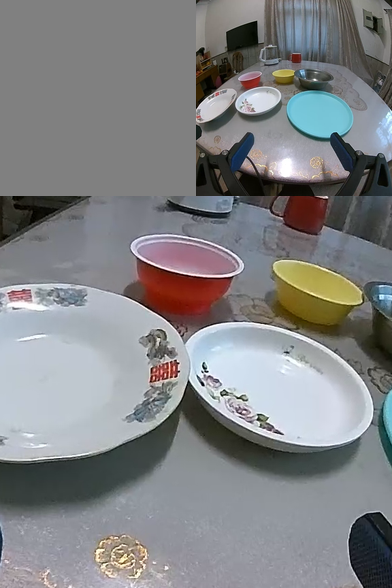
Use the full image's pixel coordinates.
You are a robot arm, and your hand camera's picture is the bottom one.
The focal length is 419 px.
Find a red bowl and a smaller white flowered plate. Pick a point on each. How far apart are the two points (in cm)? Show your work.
Red bowl: at (186, 281), depth: about 35.5 cm
Smaller white flowered plate: at (279, 385), depth: about 32.7 cm
Offset across the image: about 11.7 cm
Depth offset = 35.5 - 32.7 = 2.8 cm
Straight-line distance = sqrt(offset across the image^2 + depth offset^2) = sqrt(11.7^2 + 2.8^2) = 12.0 cm
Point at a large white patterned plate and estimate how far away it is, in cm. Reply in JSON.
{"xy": [35, 371], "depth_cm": 29.8}
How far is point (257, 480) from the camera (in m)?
0.252
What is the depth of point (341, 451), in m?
0.285
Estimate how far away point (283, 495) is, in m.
0.245
